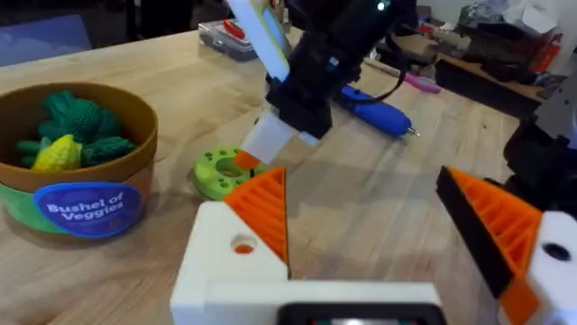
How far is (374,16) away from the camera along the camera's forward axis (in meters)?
0.250

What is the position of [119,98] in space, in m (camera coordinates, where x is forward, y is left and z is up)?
(0.335, 0.170, 0.068)

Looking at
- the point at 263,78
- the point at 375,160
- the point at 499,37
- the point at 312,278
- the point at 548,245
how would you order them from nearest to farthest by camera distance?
the point at 548,245
the point at 312,278
the point at 375,160
the point at 263,78
the point at 499,37

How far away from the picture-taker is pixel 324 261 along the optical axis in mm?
347

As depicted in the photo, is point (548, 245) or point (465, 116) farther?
point (465, 116)

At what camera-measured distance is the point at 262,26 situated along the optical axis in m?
0.266

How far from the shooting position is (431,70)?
5.098 feet

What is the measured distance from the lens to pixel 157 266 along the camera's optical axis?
0.299 metres

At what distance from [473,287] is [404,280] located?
0.274ft

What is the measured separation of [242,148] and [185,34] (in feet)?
1.839

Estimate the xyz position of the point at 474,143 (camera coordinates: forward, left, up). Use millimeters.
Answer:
(654, -376, 45)

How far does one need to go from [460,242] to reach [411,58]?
116.3 centimetres

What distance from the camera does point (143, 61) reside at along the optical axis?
614 millimetres

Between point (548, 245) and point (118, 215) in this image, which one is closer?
point (548, 245)

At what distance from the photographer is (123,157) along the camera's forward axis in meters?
0.256

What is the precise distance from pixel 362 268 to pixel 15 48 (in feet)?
4.954

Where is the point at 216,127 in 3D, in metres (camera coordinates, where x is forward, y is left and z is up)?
(0.497, 0.105, 0.058)

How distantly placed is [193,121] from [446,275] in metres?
0.393

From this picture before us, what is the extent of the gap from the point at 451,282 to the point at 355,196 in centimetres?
14.8

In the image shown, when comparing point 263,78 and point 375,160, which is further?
point 263,78

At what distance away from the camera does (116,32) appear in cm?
267.8

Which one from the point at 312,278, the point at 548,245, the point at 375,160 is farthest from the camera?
the point at 375,160

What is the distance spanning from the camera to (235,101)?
572 millimetres
